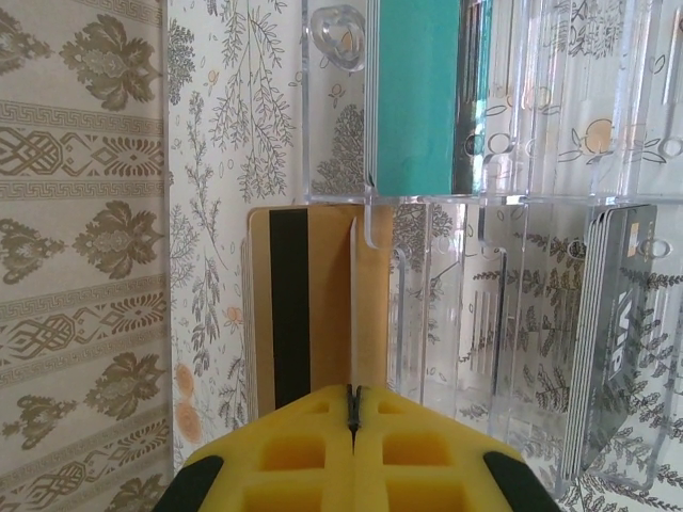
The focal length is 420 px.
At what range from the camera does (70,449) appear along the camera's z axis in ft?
1.193

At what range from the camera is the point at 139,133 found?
352 millimetres

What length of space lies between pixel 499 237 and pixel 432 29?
103mm

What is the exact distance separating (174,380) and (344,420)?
0.354 meters

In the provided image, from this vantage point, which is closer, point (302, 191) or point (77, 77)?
point (302, 191)

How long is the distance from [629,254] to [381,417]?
0.358ft

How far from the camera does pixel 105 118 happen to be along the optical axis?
1.076 ft

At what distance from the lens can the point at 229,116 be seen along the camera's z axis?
285 millimetres

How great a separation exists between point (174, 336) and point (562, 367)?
31.3 centimetres

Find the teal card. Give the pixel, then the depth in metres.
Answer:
[411, 96], 0.113 metres

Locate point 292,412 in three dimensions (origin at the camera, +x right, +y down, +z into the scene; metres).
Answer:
(-0.010, 0.029, 0.078)

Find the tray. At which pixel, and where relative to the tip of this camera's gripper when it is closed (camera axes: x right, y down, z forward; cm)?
[502,267], offset (7.0, -3.0, 9.6)

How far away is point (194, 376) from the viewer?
1.180 ft

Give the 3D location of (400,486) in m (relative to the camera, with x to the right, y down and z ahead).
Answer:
(0.008, 0.032, 0.058)

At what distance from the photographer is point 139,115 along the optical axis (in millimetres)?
349

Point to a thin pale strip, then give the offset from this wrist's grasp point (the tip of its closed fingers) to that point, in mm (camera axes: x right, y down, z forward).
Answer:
(353, 316), offset (1, -16, 37)

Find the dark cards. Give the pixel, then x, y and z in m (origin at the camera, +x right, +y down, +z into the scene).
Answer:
[614, 331], at (0.086, 0.024, 0.131)

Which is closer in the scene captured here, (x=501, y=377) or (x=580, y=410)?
(x=580, y=410)

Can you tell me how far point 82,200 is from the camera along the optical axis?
32.8 centimetres

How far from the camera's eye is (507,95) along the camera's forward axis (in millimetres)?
178

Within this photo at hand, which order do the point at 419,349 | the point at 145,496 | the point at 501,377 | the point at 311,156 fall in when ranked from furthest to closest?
1. the point at 145,496
2. the point at 311,156
3. the point at 419,349
4. the point at 501,377
